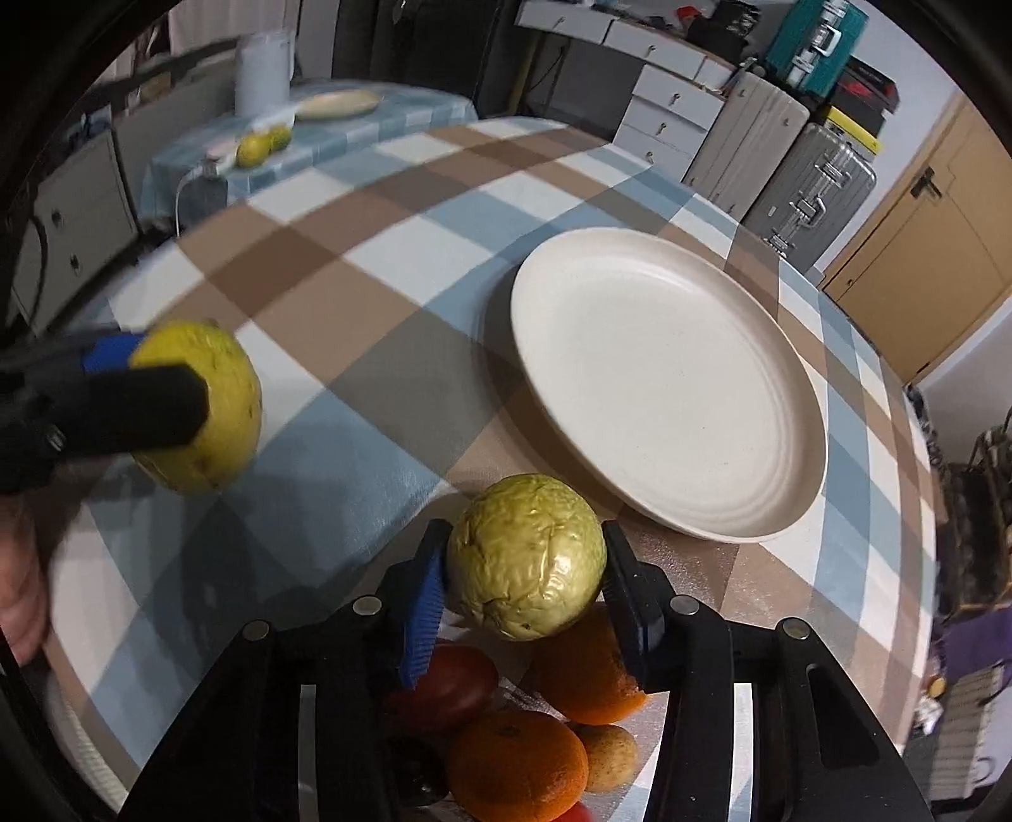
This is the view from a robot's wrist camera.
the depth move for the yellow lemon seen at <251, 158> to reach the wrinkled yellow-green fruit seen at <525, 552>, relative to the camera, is closer
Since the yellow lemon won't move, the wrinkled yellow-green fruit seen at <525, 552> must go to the left in the image to meet it.
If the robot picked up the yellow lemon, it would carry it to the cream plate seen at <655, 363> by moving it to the right in the frame.
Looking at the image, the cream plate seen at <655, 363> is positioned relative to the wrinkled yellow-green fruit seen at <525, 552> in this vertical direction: up.
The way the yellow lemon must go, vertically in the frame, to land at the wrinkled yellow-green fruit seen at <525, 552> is down.
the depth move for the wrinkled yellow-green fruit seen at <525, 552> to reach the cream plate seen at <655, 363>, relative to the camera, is farther
